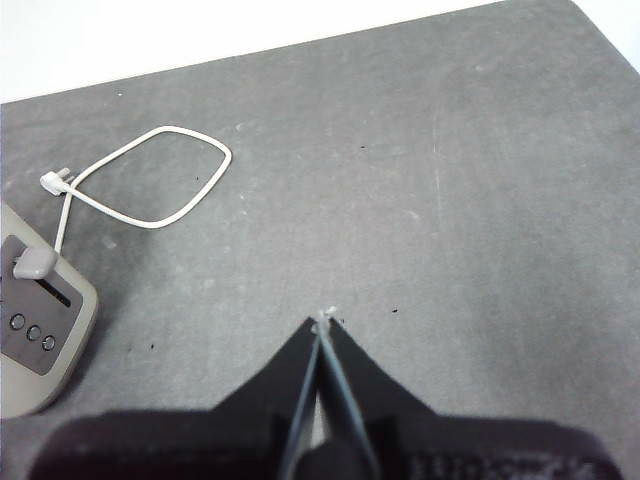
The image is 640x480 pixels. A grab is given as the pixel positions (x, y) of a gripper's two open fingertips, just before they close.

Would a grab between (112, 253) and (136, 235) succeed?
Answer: No

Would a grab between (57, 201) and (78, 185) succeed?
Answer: Yes

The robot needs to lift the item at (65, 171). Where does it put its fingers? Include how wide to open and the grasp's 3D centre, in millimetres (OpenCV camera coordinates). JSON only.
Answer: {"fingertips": [[81, 212], [99, 197]], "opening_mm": 28, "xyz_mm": [-308, -44, 588]}

